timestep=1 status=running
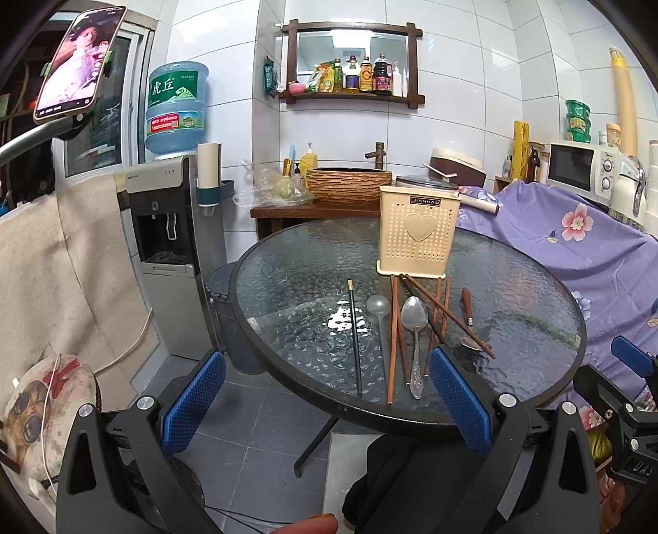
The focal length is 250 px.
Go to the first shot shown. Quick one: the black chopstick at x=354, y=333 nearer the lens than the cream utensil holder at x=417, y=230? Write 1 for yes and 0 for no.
1
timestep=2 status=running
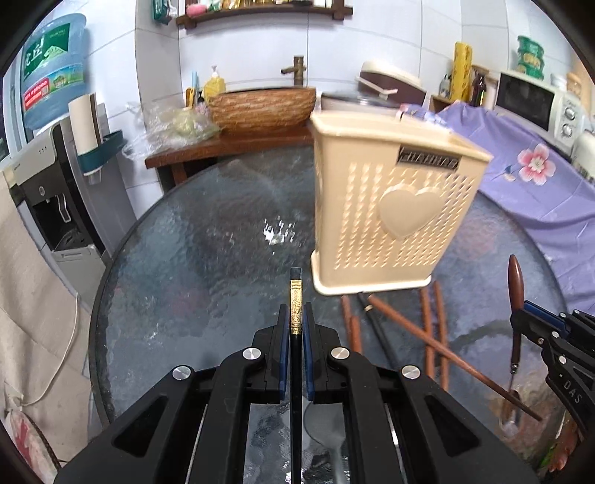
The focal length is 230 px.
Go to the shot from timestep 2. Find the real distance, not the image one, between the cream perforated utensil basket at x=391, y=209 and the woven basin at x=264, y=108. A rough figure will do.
590 mm
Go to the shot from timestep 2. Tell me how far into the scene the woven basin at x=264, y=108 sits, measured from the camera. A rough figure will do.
570 mm
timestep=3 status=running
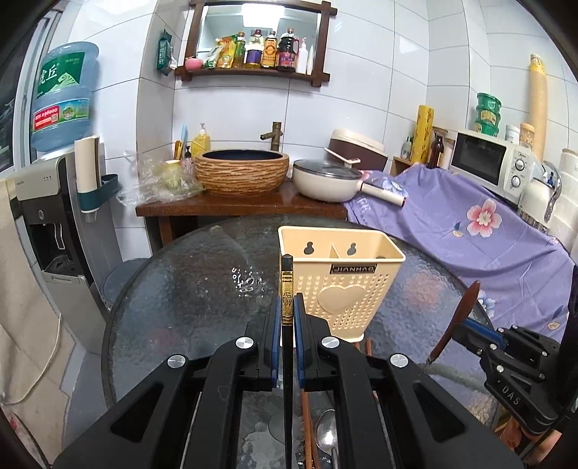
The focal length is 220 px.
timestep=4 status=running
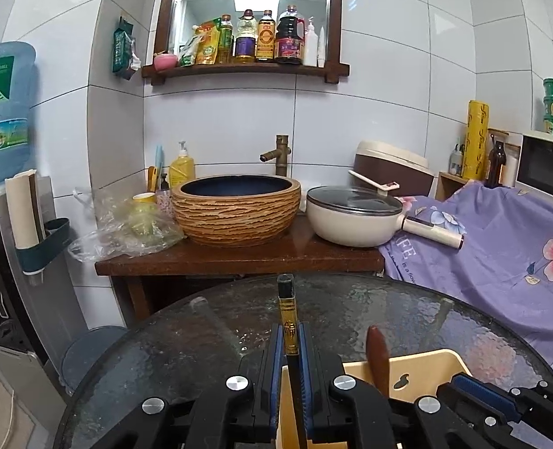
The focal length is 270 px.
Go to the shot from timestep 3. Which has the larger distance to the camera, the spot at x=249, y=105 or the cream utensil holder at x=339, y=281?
the spot at x=249, y=105
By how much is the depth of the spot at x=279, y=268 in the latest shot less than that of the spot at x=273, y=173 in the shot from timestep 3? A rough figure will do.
111 mm
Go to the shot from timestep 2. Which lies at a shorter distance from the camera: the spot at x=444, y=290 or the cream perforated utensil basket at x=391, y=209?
the cream perforated utensil basket at x=391, y=209
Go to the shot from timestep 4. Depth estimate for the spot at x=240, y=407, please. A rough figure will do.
63 mm
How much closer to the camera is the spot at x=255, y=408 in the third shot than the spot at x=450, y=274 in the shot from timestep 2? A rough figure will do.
34 mm
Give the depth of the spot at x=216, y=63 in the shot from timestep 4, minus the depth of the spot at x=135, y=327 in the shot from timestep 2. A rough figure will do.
644 mm
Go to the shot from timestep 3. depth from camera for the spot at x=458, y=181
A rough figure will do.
762 mm
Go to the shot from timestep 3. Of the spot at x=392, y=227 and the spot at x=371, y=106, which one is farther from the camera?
the spot at x=371, y=106
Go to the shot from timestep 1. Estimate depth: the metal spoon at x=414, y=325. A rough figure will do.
315 mm
